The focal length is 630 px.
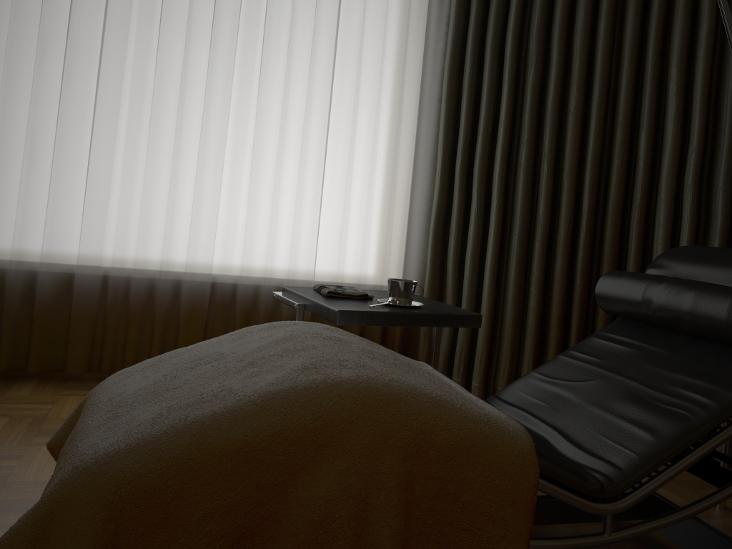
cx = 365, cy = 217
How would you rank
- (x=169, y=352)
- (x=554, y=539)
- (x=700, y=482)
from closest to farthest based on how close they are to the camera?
(x=554, y=539), (x=169, y=352), (x=700, y=482)

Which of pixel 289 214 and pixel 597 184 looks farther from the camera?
pixel 289 214

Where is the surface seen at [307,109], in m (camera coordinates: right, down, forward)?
(-0.27, -0.49, 2.84)

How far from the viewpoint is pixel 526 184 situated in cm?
273

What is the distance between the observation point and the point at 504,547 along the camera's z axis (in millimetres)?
1086

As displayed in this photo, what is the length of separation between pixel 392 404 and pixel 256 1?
87.0 inches

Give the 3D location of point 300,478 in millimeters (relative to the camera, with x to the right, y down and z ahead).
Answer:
(-104, 415, 1004)

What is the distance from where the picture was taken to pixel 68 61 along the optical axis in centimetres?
257

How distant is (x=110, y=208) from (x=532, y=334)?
73.4 inches

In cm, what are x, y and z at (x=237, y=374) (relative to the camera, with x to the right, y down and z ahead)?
(-24, 29, 117)

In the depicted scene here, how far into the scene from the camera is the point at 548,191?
106 inches

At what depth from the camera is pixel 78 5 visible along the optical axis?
259 cm

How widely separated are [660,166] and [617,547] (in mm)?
1517

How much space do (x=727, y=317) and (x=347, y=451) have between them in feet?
3.04

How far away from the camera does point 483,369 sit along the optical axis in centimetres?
275

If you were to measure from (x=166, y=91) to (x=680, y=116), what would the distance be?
6.96 ft

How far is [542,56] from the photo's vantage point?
9.02 ft

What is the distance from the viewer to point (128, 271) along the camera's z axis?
8.81 feet

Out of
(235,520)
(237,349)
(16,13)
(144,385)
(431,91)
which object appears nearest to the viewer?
(235,520)

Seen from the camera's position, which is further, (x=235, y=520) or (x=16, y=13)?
(x=16, y=13)

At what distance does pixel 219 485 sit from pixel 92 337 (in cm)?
190

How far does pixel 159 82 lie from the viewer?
2.68 m

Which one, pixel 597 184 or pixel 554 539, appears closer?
pixel 554 539
